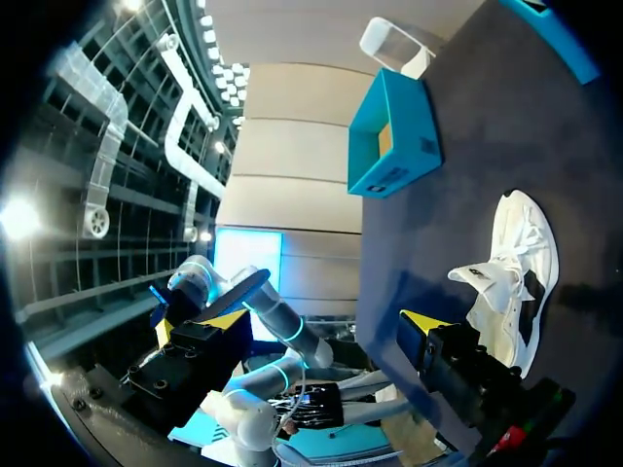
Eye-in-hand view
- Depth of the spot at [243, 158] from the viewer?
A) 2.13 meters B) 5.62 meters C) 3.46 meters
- A
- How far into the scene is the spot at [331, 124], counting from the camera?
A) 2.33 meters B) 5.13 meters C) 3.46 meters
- A
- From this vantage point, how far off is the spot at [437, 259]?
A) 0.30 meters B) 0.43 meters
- B
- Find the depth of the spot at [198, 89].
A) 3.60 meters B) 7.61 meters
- A
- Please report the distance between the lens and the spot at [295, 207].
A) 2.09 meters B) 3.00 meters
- A
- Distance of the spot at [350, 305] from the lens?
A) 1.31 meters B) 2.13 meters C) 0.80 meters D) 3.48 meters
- B
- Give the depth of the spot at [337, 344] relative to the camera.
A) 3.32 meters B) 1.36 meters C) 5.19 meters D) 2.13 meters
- D
